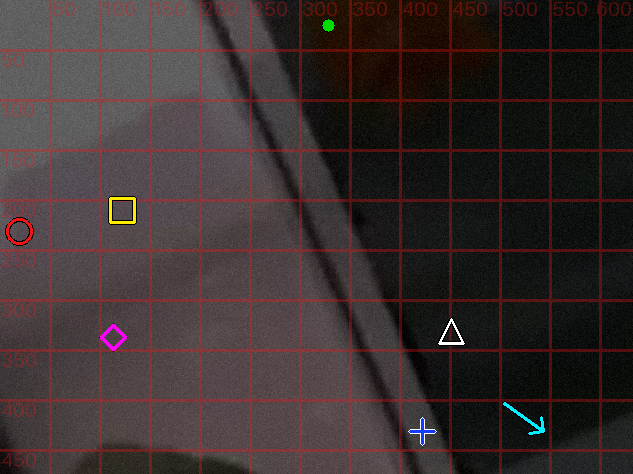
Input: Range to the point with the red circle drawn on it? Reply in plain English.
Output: Approximately 170 cm.
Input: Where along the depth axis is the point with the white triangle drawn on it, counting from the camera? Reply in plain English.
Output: That's 124 cm.
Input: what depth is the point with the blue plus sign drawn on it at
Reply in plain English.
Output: About 113 cm from the camera.
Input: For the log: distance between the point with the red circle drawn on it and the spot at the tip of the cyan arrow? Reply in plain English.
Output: Roughly 94 cm.
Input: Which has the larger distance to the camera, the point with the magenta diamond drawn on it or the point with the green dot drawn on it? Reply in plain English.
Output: The point with the magenta diamond drawn on it, I'd say.
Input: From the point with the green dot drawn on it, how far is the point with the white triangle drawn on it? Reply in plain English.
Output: Around 40 cm.
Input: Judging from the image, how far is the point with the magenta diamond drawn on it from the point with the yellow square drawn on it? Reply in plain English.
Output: 23 cm or so.
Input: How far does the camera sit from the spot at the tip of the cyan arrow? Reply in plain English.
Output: I'd say 157 cm.
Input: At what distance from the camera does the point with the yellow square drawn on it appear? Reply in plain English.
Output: Estimated at 170 cm.
